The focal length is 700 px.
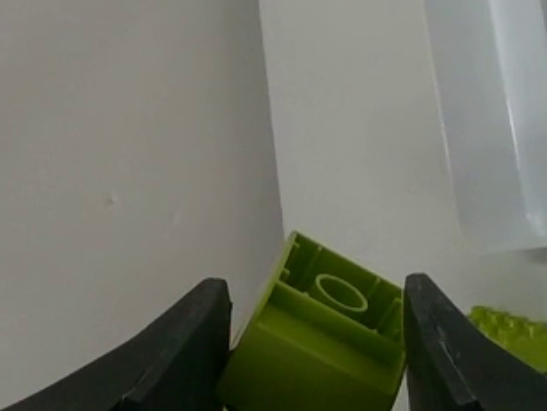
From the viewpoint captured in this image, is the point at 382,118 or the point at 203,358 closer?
the point at 203,358

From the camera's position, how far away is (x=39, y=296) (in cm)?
74.1

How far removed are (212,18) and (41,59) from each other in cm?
19.2

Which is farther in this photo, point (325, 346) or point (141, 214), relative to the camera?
point (141, 214)

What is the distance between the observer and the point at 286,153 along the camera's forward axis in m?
0.706

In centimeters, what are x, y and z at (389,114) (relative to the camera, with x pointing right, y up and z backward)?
(8.2, 6.4, -48.8)

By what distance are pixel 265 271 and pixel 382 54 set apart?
0.386 m

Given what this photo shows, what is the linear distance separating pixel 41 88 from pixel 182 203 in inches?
7.41

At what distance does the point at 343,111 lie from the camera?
1.846 feet

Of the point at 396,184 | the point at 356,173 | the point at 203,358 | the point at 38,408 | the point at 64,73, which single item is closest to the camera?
the point at 38,408

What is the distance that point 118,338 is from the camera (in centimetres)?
76.2

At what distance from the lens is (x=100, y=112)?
2.530 feet

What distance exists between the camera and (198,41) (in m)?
0.809

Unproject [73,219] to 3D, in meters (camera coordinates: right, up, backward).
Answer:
(-0.207, -0.015, -0.756)

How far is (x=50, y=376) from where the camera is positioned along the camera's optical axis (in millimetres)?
739

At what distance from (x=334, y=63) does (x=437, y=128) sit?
0.164 metres

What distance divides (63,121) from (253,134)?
20.7 centimetres

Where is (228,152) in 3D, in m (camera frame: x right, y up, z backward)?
(-0.050, 0.061, -0.812)

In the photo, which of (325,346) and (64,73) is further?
(64,73)

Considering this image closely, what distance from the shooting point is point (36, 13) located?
757 mm

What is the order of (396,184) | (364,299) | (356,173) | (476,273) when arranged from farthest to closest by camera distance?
1. (356,173)
2. (396,184)
3. (476,273)
4. (364,299)

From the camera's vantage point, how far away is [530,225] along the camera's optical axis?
34.4 centimetres

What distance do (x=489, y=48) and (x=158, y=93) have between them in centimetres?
50.0
